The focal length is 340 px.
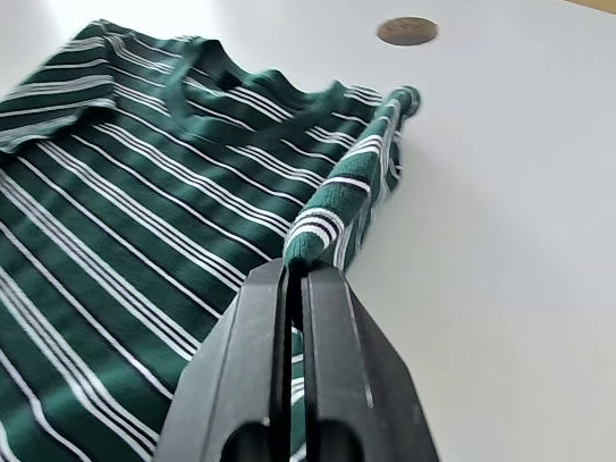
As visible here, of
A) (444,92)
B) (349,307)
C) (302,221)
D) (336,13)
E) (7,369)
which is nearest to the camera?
(349,307)

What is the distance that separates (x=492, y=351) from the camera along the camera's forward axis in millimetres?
149

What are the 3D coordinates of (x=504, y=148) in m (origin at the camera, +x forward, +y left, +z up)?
(0.224, -0.124, 0.052)

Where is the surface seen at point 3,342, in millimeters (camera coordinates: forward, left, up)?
(158, 145, -53)

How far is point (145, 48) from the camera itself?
314 mm

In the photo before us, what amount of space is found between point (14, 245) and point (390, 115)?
0.738 ft

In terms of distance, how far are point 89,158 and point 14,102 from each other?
0.269ft

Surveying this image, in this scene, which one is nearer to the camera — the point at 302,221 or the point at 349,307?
the point at 349,307

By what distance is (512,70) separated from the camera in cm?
27.4

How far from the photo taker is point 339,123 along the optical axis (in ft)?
0.772

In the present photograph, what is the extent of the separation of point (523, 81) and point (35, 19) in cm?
52.4

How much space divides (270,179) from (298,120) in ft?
0.174

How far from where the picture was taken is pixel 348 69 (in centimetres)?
29.4

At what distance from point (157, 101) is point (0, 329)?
18.4cm

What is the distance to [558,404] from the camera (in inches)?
5.32

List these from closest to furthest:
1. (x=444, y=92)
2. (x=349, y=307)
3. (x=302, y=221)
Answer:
(x=349, y=307)
(x=302, y=221)
(x=444, y=92)

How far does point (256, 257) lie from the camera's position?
17.7 centimetres

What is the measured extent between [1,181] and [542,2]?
47.9 centimetres

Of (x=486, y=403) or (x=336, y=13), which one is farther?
(x=336, y=13)

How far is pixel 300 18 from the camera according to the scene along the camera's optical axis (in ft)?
1.164

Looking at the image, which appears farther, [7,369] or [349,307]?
[7,369]

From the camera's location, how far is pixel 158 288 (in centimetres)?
17.3

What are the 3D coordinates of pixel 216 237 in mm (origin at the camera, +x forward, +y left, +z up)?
(188, 51, -4)
